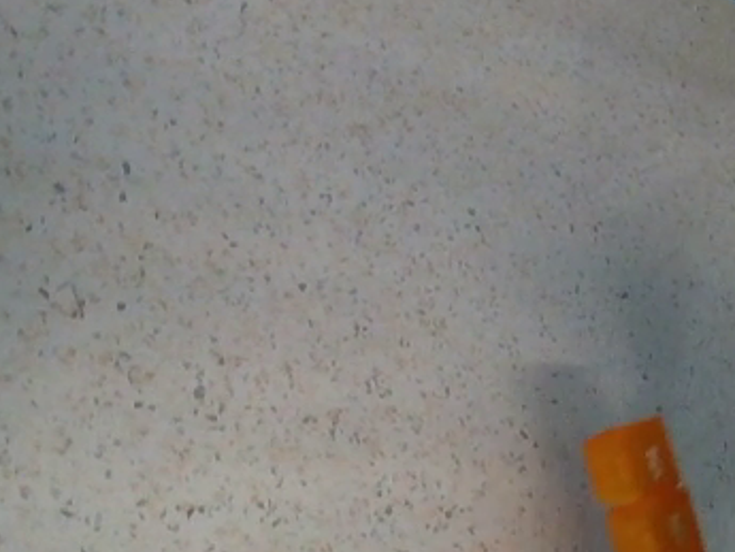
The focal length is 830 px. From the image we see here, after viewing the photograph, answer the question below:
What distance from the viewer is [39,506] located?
0.238 meters

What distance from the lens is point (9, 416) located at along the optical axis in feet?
0.792

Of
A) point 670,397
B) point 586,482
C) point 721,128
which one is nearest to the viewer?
point 586,482

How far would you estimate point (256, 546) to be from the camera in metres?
0.275

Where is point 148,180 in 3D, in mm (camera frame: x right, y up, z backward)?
(-80, 35, -297)

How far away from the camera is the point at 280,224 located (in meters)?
0.326

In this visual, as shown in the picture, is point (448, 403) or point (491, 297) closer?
point (448, 403)

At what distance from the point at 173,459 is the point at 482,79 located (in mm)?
266

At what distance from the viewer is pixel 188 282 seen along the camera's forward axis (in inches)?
11.52

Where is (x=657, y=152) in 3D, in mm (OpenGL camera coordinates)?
(179, 77, -519)

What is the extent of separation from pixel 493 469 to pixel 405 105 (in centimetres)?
17.1

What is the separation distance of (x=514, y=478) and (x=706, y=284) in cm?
21.6

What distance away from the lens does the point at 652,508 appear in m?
0.322

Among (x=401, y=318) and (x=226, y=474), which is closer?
(x=226, y=474)

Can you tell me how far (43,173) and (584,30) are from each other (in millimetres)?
366

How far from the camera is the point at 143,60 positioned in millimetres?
314

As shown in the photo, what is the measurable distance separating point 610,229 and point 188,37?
25.3cm

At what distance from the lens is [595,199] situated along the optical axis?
462 mm

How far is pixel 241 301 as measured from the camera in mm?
304

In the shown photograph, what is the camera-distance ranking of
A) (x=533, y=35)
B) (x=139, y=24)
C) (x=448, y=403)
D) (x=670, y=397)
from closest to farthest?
(x=139, y=24) < (x=448, y=403) < (x=670, y=397) < (x=533, y=35)

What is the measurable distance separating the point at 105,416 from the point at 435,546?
0.137 meters

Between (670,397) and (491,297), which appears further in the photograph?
(670,397)

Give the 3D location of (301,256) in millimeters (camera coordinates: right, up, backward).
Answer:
(-26, 8, -327)
